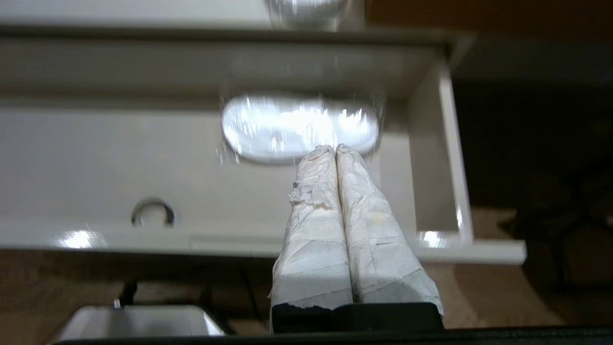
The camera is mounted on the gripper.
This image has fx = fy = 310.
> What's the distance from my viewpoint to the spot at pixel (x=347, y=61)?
Around 47.8 centimeters
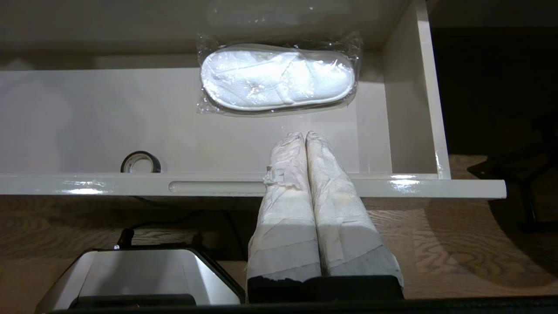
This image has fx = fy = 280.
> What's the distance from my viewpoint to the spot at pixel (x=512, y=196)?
Around 87.9 centimeters
